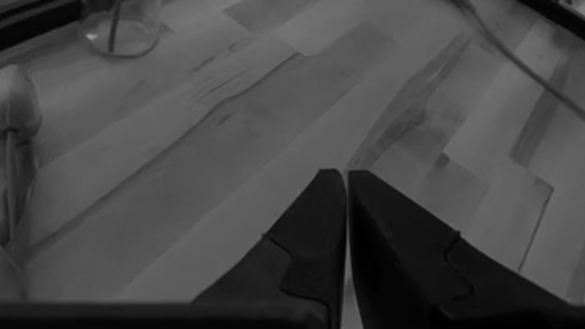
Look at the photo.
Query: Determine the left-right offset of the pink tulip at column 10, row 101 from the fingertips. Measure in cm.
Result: left 17.3 cm
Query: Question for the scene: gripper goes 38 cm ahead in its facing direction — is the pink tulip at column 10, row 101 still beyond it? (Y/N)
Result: N
